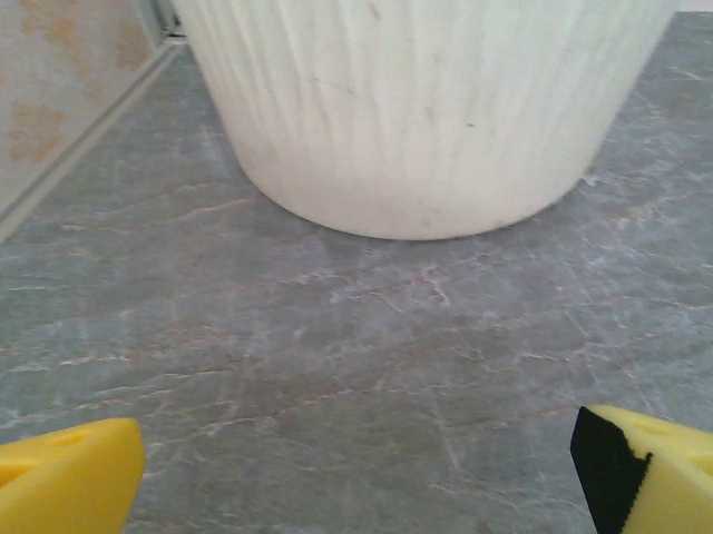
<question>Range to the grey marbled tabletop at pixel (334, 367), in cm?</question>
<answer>17.3 cm</answer>
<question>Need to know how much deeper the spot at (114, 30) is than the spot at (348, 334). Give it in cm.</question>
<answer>21.4 cm</answer>
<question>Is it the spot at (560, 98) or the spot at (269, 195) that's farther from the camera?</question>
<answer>the spot at (269, 195)</answer>
